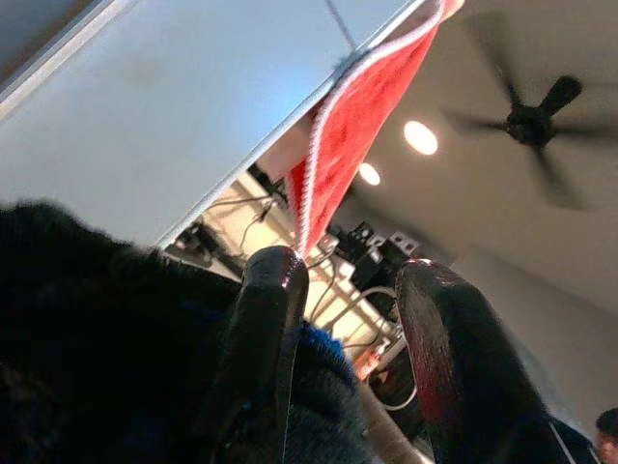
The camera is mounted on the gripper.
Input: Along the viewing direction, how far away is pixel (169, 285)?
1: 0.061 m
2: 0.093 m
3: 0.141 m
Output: 2
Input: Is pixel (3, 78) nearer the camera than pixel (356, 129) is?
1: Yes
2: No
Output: 1
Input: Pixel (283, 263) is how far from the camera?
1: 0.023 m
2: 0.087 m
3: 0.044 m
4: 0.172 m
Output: 2
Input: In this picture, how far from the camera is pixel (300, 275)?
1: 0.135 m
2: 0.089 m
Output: 2
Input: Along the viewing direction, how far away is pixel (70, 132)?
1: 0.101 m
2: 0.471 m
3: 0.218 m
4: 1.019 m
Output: 3
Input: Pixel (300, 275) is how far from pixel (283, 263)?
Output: 0.005 m
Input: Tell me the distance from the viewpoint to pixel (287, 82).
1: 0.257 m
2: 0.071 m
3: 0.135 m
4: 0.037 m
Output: 1
